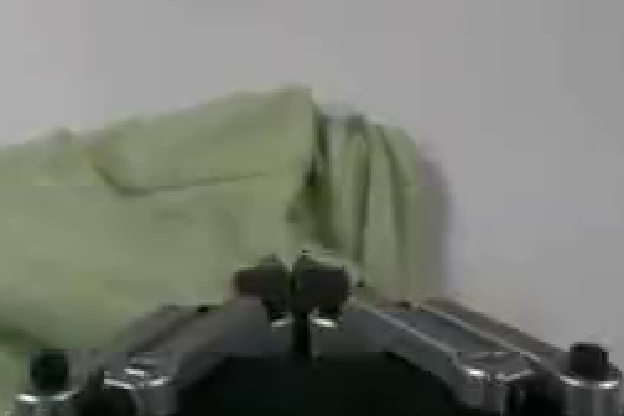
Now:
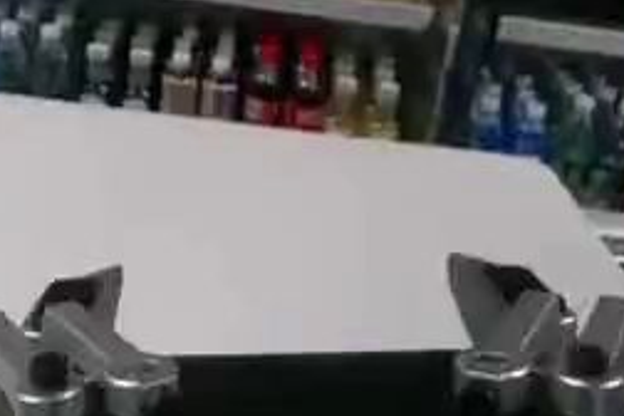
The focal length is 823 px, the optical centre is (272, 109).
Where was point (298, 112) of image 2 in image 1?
out of view
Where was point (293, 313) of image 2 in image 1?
[466, 55]
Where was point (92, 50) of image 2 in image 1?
out of view
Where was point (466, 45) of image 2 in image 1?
out of view
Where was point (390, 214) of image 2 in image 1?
out of view
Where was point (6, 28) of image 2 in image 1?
out of view
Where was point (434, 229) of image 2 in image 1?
out of view
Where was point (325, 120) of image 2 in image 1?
out of view
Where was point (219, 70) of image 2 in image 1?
out of view
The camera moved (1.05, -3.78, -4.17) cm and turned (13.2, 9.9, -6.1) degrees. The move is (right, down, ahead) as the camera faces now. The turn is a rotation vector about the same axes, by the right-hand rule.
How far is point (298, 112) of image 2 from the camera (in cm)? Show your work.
Same point in image 1: out of view, so can't triangulate
Depth ≈ 141.4 cm
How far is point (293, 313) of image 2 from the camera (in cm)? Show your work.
Same point in image 1: (466, 55)
Lens distortion: small
Corrected for the turn = (466, 55) rotated by (-13.2, -9.9, 6.1) degrees = (316, 258)
Shift in y = 258 - 313 = -55 px
Pixels from centre = 258 - 109 = 149 px
Depth = (focal length * move down - pixels from centre * move ahead) / shift = (823 * (-3.78) - 149 * (-4.17)) / (-55) = (-3110.94 - (-621.33)) / (-55) = -2489.61 / (-55) = 45.3 cm
